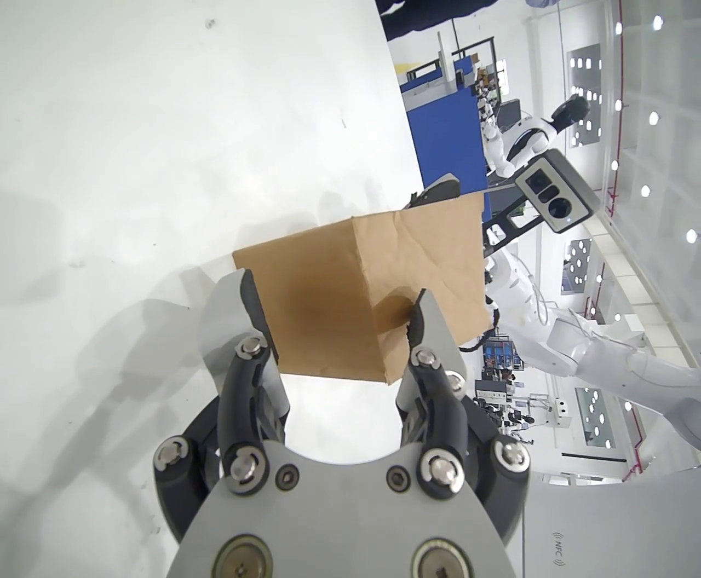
I want to know how far the point at (x=190, y=82) is from the camera.
about 133 mm
I want to know how far the carton located at (x=350, y=296) is from the camera.
about 110 mm
I want to know how far the point at (x=159, y=535) is from the camera.
about 106 mm
I want to know how far the point at (x=488, y=232) is from the camera.
about 295 mm
I want to know how far the point at (x=307, y=370) is from the camera.
about 139 mm
I want to know how far the point at (x=500, y=281) is from the camera.
about 374 mm
Need depth of the point at (x=79, y=41) from the camera.
about 90 mm
Please tell me the depth of the point at (x=146, y=53) as seen from the camera.
about 114 mm
